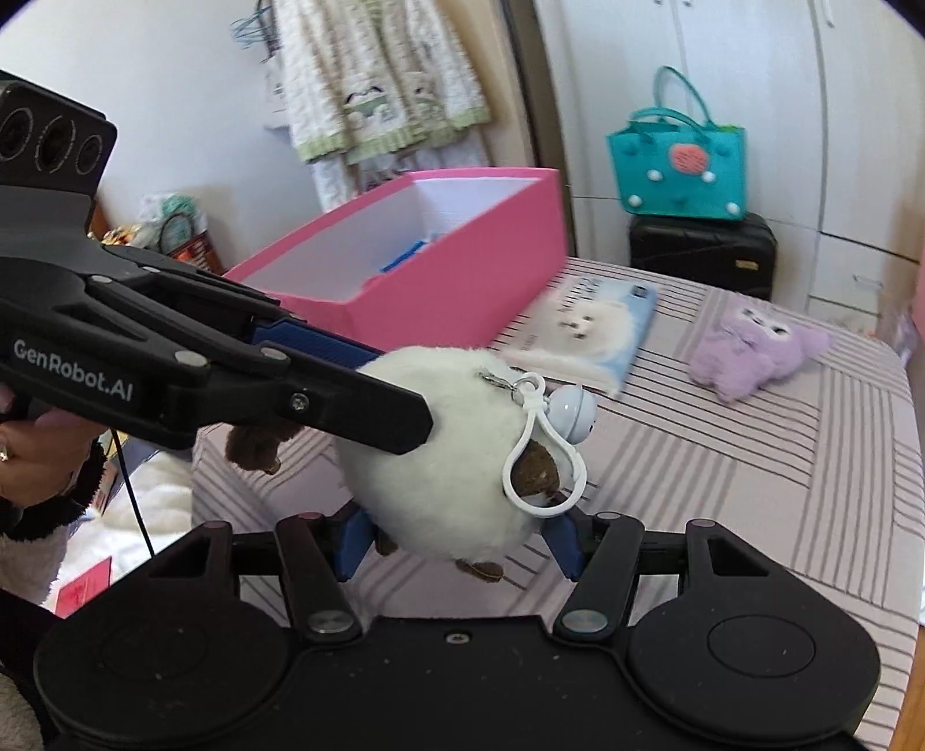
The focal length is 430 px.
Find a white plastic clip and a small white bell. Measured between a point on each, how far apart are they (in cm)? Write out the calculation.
White plastic clip: at (541, 457), depth ≈ 12.3 cm
Small white bell: at (570, 411), depth ≈ 12.3 cm
Difference across the image ≈ 1.6 cm
Depth difference = 12.3 - 12.3 = 0.0 cm
Straight-line distance = √(difference across the image² + depth difference²) = √(1.6² + 0.0²) = 1.6 cm
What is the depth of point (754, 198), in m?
0.79
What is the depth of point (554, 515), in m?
0.11
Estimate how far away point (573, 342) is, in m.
0.31
